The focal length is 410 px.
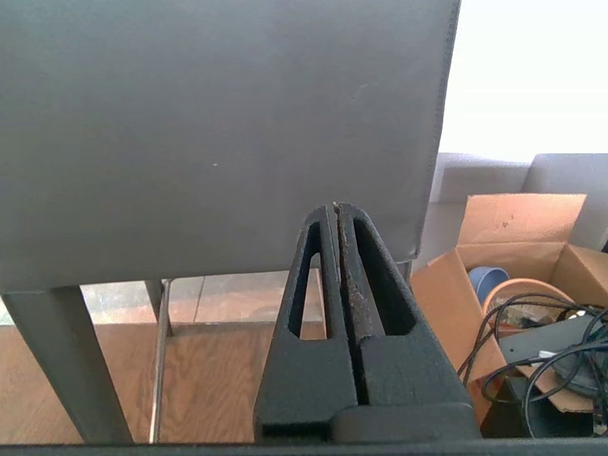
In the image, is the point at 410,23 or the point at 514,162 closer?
the point at 410,23

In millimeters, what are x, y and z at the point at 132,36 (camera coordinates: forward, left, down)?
(240, 102, -113)

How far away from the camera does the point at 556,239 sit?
0.87 m

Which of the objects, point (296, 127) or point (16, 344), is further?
point (16, 344)

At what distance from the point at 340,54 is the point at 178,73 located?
103 mm

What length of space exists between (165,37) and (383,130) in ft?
0.51

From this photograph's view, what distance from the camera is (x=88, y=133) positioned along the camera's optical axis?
27.1 centimetres

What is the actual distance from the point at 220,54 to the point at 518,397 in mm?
575

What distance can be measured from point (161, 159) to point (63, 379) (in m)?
0.28

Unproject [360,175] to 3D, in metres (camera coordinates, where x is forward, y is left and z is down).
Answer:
(0.312, -0.044, -0.040)

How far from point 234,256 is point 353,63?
0.587 ft

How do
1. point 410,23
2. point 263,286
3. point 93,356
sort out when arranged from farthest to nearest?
1. point 263,286
2. point 93,356
3. point 410,23

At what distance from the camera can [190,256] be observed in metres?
0.34

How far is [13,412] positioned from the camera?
807 mm

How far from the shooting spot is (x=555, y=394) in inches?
20.75

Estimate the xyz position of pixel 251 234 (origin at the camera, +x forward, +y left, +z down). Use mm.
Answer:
(333, 42, 5)

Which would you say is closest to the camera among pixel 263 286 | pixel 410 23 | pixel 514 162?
pixel 410 23

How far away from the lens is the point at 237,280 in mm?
1109

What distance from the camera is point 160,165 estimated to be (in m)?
0.29

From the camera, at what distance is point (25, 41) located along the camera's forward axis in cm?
23.5

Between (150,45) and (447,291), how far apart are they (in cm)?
72.6

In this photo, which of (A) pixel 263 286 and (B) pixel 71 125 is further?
(A) pixel 263 286

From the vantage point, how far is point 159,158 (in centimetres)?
28.6
